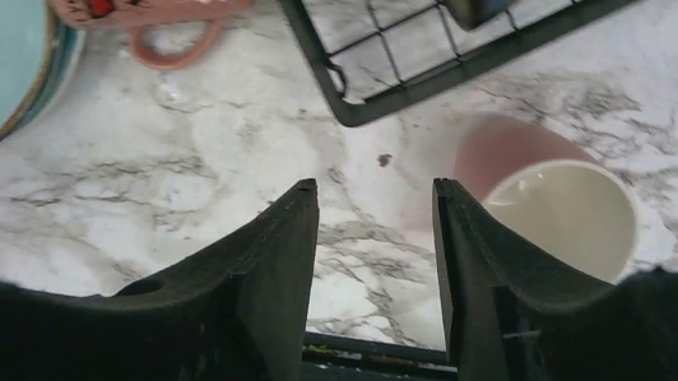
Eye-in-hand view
Operator: Ignoring the half of the frame that the part of the plate at 21,26 is missing from, which half remains to look at, right or left?
Robot: left
Operator: After mirroring the image top-to-bottom, is the plate at 21,26 on the right or left side?
Robot: left
